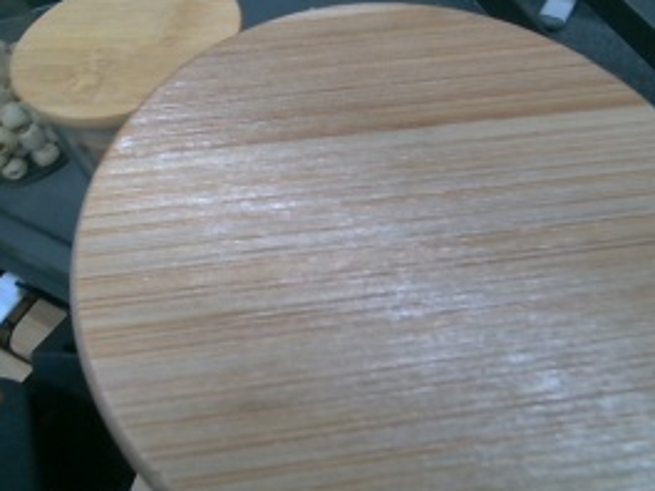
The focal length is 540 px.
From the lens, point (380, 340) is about 62 millimetres away.
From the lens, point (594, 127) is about 77 millimetres away.
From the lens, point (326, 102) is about 77 millimetres away.
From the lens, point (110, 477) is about 82 millimetres away.
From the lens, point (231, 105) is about 76 millimetres away.
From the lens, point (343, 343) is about 62 millimetres away.
